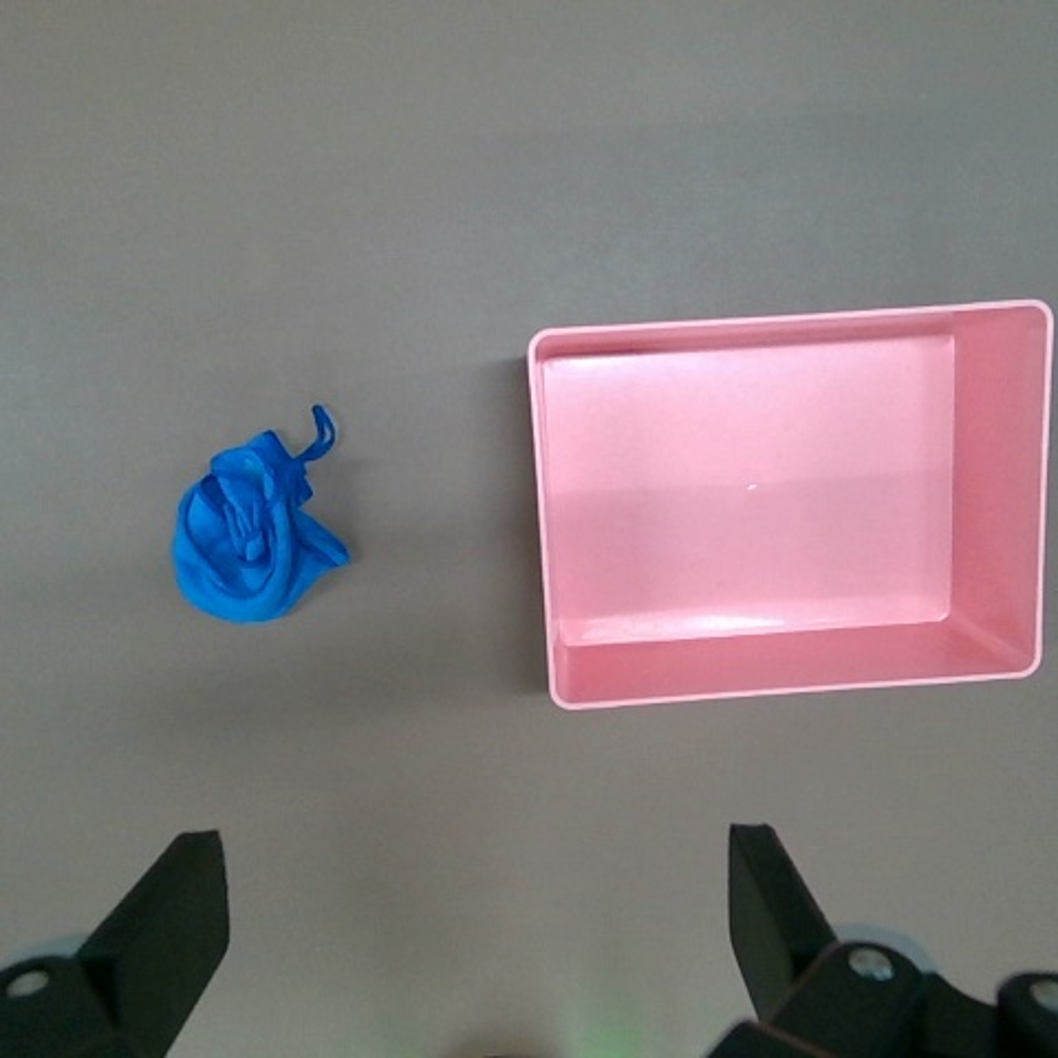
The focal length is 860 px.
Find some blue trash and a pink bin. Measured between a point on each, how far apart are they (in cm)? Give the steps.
Blue trash: at (252, 541), depth ≈ 56.9 cm
Pink bin: at (785, 503), depth ≈ 62.7 cm
Difference in the image plane ≈ 37.4 cm
Depth difference = 62.7 - 56.9 = 5.8 cm
Distance = √(difference in the image plane² + depth difference²) = √(37.4² + 5.8²) = 37.8 cm
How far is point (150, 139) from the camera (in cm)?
57.9
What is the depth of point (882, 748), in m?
0.66
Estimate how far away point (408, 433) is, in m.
0.62
